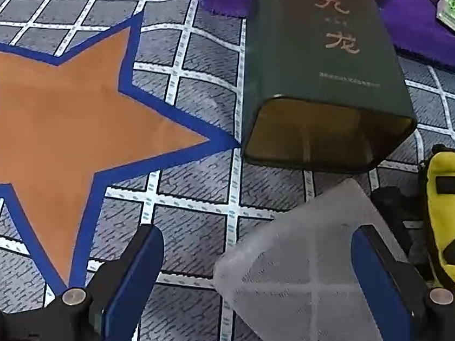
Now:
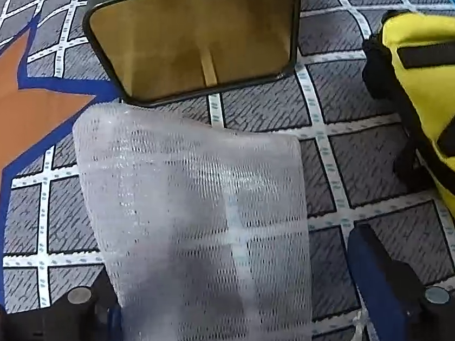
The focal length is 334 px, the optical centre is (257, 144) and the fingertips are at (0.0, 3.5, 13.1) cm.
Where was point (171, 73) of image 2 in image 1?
[281, 145]
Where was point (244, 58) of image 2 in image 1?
[335, 151]
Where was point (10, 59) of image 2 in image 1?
[107, 53]
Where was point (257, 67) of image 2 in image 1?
[340, 158]
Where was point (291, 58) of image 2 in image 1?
[369, 164]
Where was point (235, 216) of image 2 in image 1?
[316, 274]
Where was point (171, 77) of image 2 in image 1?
[280, 147]
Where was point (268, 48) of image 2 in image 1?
[354, 149]
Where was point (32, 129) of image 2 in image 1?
[134, 144]
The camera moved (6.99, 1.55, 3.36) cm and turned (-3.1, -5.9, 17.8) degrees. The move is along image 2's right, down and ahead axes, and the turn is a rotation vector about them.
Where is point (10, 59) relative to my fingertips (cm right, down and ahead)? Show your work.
Same point in image 1: (107, 53)
Lens distortion: too large to triangulate
Estimated depth ≈ 16.9 cm
Right of the camera ≈ -16.2 cm
Down from the camera ≈ -5.6 cm
From the fingertips = (right, down, depth) - fingertips = (-16.2, -5.6, 16.9) - (0.0, 3.5, 13.1) = (-16.2, -9.1, 3.8) cm
Between the fingers? no
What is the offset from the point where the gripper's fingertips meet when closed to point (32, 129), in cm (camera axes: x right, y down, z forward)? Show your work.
Same point in image 1: (134, 144)
Lens distortion: too large to triangulate
Estimated depth ≈ 14.3 cm
Right of the camera ≈ -11.5 cm
Down from the camera ≈ -0.8 cm
From the fingertips = (right, down, depth) - fingertips = (-11.5, -0.8, 14.3) - (0.0, 3.5, 13.1) = (-11.5, -4.3, 1.2) cm
Between the fingers? no
